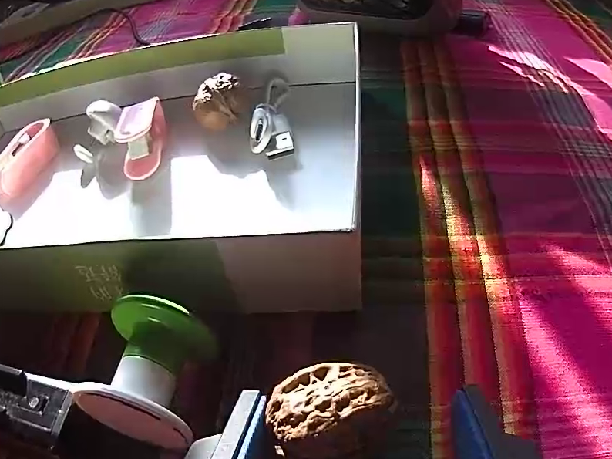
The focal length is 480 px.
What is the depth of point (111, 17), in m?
0.37
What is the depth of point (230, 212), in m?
0.18
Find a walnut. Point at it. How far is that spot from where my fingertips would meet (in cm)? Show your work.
Where the fingertips would meet: at (361, 408), depth ≈ 12.9 cm
Walnut: at (329, 416), depth ≈ 10.1 cm
Ahead = object depth − fingertip depth = 10.1 − 12.9 = -2.8 cm
Right of the fingertips ≈ -0.7 cm
Down from the fingertips ≈ -0.6 cm
Total distance = √(ahead² + right² + down²) = √((-2.8)² + (-0.7)² + (-0.6)²) = 2.9 cm
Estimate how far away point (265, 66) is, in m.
0.22
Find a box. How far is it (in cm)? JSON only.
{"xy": [200, 207], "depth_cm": 17.9}
